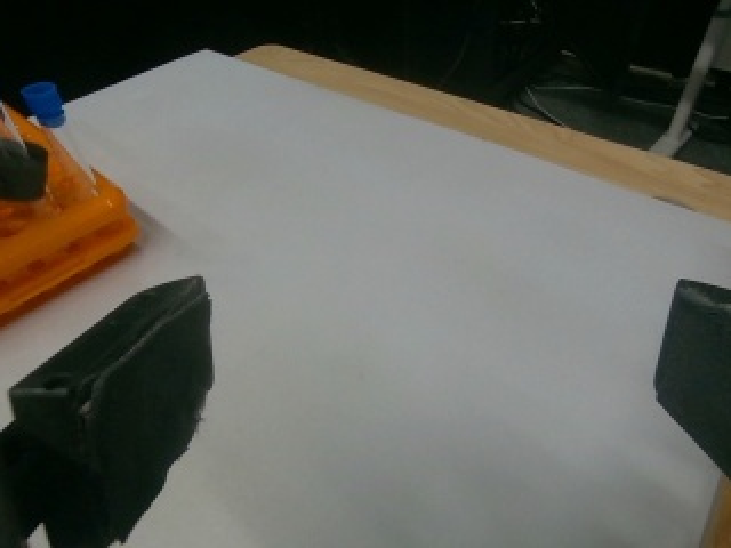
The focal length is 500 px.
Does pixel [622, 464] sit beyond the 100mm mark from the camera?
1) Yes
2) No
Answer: 1
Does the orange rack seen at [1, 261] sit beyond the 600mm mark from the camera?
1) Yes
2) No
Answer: 2
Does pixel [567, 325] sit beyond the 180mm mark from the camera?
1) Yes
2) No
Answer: 1
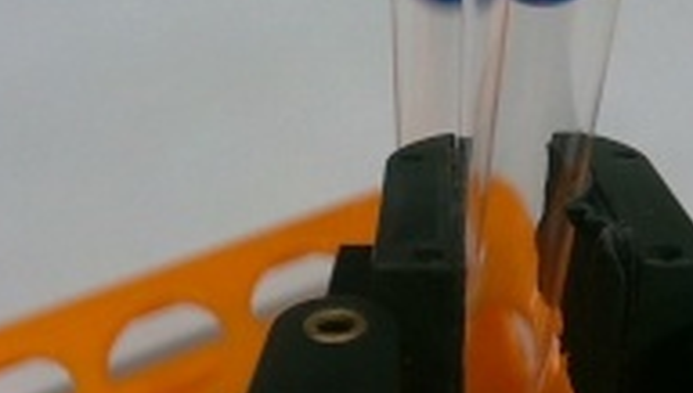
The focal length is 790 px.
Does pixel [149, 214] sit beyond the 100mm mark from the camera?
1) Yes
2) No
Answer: 1
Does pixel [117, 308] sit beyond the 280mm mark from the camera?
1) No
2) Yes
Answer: 1
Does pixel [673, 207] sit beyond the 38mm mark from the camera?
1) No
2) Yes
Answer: 2
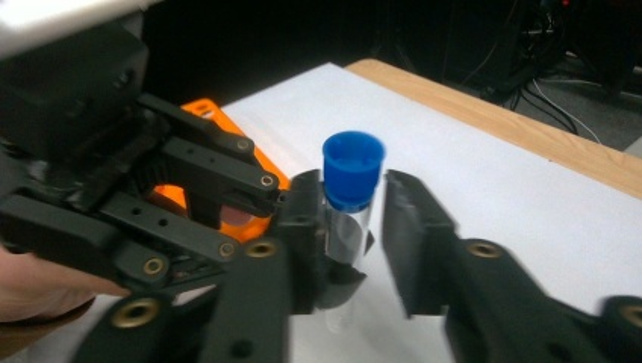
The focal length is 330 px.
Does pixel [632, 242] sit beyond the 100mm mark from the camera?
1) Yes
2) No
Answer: 1
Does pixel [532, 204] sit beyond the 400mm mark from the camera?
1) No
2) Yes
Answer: 1
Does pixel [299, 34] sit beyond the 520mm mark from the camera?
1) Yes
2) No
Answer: 1
